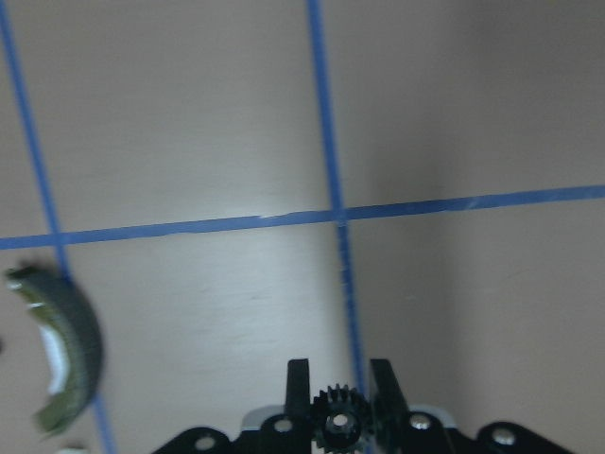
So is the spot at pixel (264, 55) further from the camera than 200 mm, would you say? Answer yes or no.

Yes.

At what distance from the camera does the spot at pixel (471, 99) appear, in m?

0.326 m.

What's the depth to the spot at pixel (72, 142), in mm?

354 mm.

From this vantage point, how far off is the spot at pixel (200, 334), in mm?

381 mm.

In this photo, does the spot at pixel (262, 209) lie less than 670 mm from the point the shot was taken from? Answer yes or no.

Yes.

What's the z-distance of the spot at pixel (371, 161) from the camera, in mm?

340 mm.

